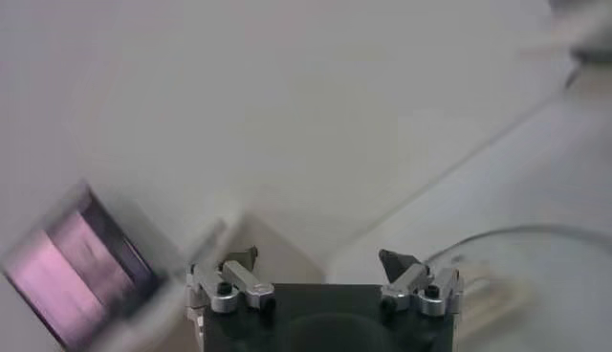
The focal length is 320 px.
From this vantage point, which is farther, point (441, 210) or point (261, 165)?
point (261, 165)

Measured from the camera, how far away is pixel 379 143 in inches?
22.95

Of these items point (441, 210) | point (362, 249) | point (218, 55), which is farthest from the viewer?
point (362, 249)

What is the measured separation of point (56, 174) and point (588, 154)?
0.920m

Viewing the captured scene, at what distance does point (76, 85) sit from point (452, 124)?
28.19 inches

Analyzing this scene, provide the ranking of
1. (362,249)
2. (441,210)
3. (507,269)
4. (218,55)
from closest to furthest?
(507,269) → (441,210) → (218,55) → (362,249)

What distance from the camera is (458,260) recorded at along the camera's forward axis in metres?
0.395

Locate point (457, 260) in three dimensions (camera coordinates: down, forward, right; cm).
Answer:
(10.5, 39.6, 19.0)

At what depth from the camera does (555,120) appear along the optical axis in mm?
451

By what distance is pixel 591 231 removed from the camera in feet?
0.957

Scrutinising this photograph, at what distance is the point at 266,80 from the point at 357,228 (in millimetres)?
335

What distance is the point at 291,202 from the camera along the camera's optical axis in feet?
2.086

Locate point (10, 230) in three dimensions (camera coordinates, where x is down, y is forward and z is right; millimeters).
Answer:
(123, 731, -695)

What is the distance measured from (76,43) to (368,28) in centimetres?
53.4

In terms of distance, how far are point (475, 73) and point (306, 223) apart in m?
0.412

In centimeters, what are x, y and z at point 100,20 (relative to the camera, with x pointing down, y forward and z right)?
(-27.7, 55.0, -36.5)

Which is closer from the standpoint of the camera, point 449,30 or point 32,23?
point 449,30

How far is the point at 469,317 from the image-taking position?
0.921 ft

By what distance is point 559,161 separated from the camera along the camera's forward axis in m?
0.387

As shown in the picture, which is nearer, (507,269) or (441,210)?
(507,269)

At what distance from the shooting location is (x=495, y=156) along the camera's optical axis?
50.1 centimetres

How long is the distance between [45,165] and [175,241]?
0.319 m

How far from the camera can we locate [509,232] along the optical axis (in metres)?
0.364
